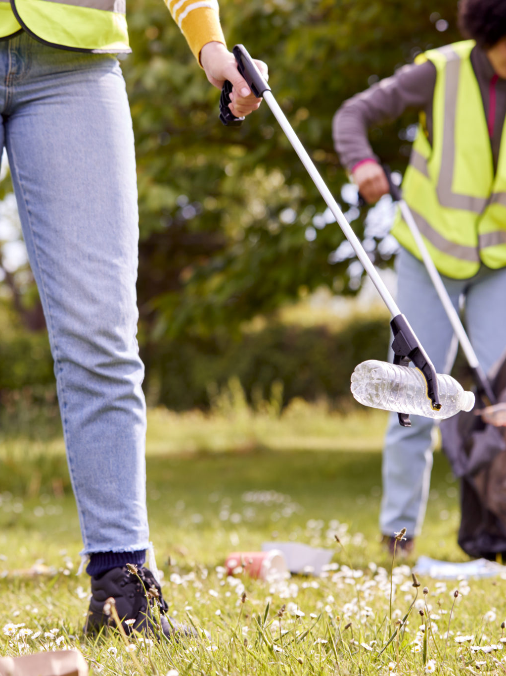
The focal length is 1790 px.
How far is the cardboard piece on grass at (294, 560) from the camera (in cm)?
583.6
